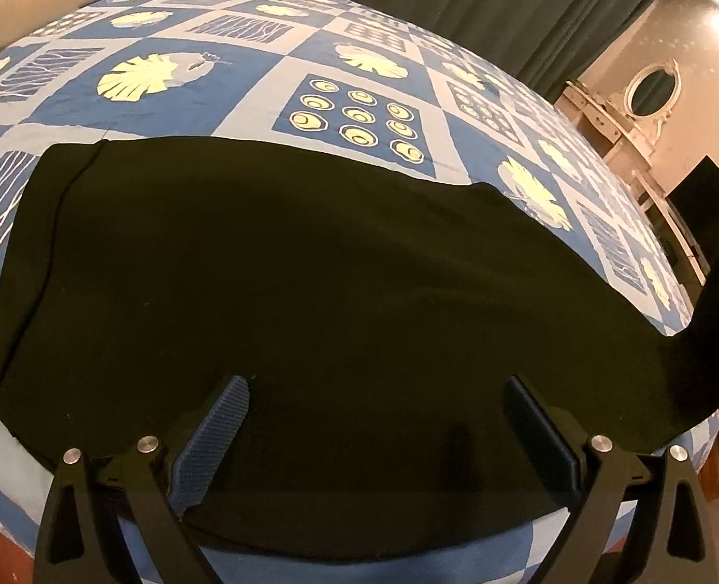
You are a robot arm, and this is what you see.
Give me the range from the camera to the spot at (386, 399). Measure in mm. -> 114 millimeters
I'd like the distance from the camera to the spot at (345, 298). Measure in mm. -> 132 millimeters
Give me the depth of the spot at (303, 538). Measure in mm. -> 76 millimeters
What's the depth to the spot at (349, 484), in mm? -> 93 millimeters
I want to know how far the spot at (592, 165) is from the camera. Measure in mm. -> 758 millimeters
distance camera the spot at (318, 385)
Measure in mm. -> 110 millimeters
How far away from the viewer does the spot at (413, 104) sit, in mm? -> 352 millimeters
